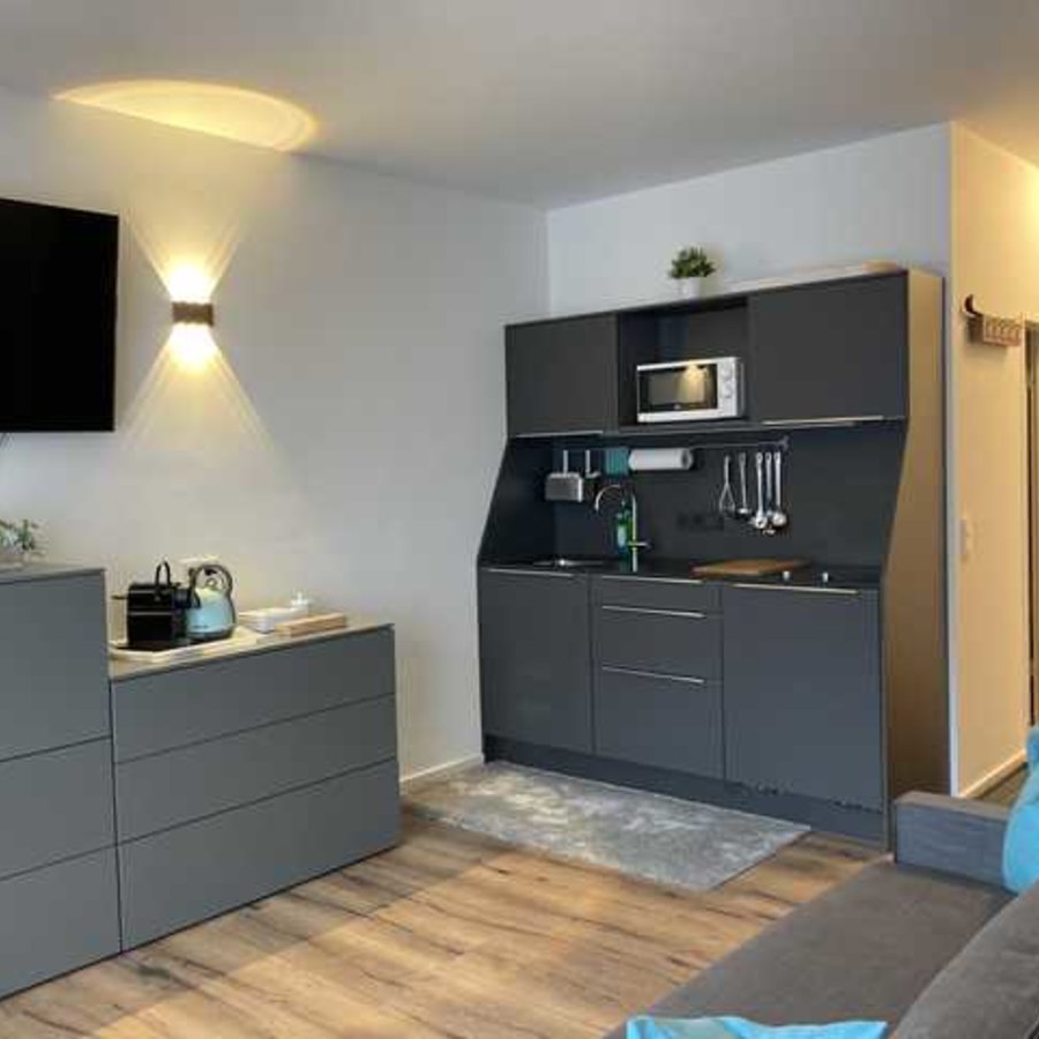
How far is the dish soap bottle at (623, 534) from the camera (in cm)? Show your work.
Opposite edges: (625, 504), (624, 557)
Actual size: about 24.3 cm
Size in the image = sqrt((625 - 624)^2 + (557 - 504)^2) = 53 px
Focal length: about 1120 px
Distance = focal length * actual size / size in the image = 1120 * 24.3 / 53 = 513.5 cm
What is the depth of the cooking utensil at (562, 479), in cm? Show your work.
Opposite edges: (564, 448), (564, 502)
Actual size: about 26.1 cm
Size in the image = 502 - 448 = 54 px
Distance = focal length * actual size / size in the image = 1120 * 26.1 / 54 = 541.3 cm
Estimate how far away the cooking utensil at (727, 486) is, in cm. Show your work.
Opposite edges: (727, 453), (727, 518)
Actual size: about 28.3 cm
Size in the image = 518 - 453 = 65 px
Distance = focal length * actual size / size in the image = 1120 * 28.3 / 65 = 487.6 cm
